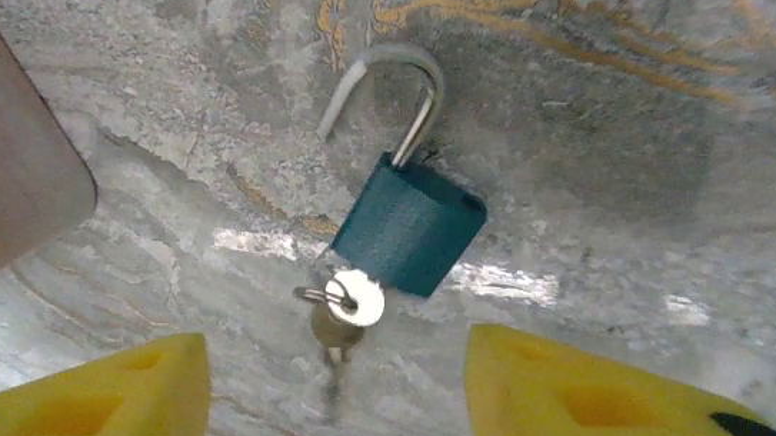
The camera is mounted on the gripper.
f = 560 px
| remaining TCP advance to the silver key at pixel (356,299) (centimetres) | 3.6 |
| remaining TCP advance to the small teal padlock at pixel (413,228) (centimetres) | 2.3 |
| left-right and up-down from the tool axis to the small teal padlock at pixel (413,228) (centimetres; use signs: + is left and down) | (-1.5, -1.0) |
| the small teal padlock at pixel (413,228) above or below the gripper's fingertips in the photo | above |
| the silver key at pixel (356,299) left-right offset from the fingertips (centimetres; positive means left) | -0.5 |
